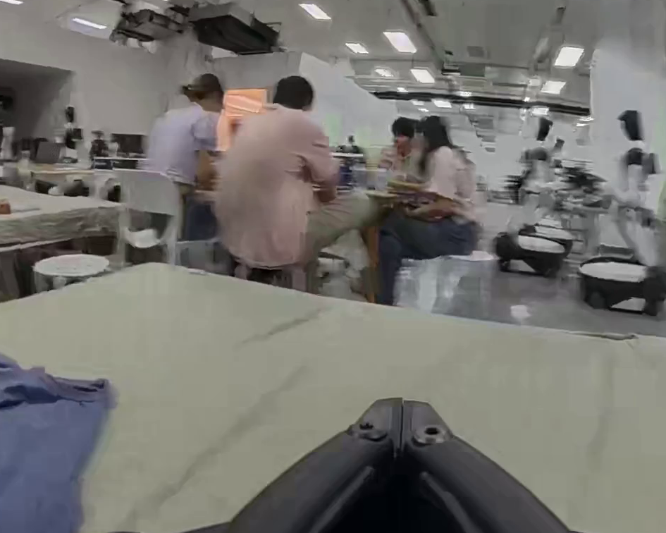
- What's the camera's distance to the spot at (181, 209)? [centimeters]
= 177.4
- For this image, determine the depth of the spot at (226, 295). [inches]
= 44.9
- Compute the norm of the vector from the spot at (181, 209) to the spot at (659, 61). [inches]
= 244.6
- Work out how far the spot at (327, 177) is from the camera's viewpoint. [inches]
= 65.5
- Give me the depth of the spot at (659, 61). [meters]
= 3.836
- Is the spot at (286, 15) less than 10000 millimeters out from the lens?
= yes
